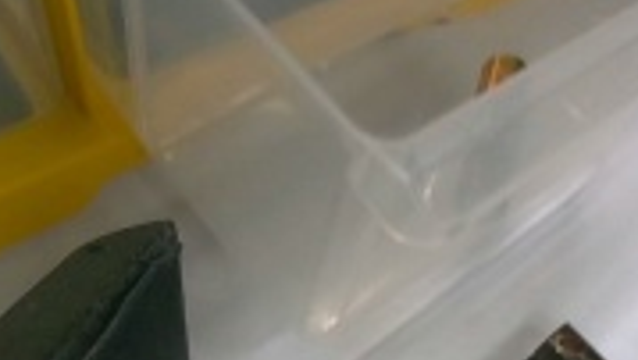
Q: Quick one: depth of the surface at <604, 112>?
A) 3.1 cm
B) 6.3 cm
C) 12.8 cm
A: C)
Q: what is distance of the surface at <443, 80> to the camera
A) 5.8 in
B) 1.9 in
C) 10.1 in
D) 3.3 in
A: C)
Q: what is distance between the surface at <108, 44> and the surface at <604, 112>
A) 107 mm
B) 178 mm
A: A)
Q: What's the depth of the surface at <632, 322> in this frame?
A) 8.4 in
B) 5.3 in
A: A)
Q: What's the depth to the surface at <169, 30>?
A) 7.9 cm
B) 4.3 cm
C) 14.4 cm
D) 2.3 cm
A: C)
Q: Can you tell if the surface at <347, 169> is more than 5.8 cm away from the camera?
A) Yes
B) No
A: A)
